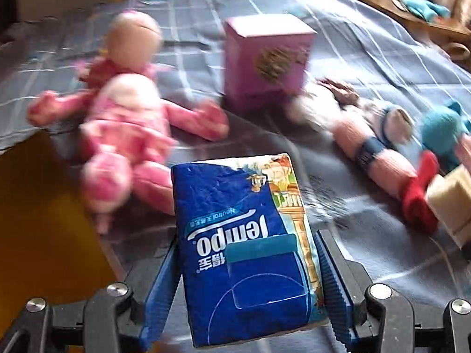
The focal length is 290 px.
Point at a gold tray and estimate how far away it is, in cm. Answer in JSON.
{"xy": [14, 234], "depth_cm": 22.6}
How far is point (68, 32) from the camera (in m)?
0.585
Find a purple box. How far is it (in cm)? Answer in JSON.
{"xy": [266, 52], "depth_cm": 32.6}
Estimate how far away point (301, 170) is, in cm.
31.5
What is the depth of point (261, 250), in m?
0.097
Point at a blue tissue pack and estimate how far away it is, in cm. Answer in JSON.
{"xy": [248, 255], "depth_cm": 9.6}
